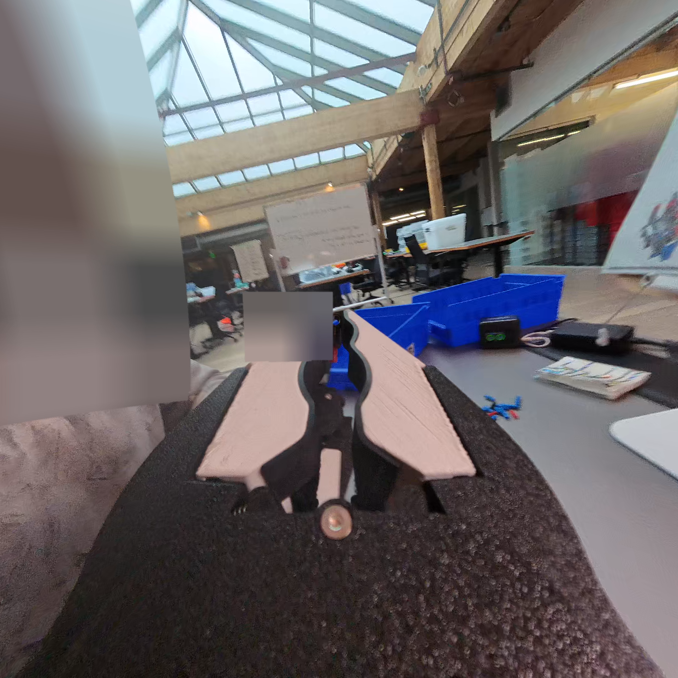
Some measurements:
Given the spot at (x=182, y=182) and the booklet at (x=590, y=376), return the one farther from the camera. the spot at (x=182, y=182)
What's the camera's distance to the spot at (x=614, y=229)? In m, please. 3.95 m
Find the distance between the spot at (x=283, y=490) and the camera. In m, please. 0.07 m
Please estimate how far the booklet at (x=590, y=376) lies from the spot at (x=394, y=4). In m, please. 6.22 m
How do the spot at (x=394, y=4) and the spot at (x=667, y=73) compare, which is closer to the camera? the spot at (x=667, y=73)
How far do you reckon the spot at (x=182, y=182) is from the spot at (x=553, y=320)? In m, please. 5.91 m
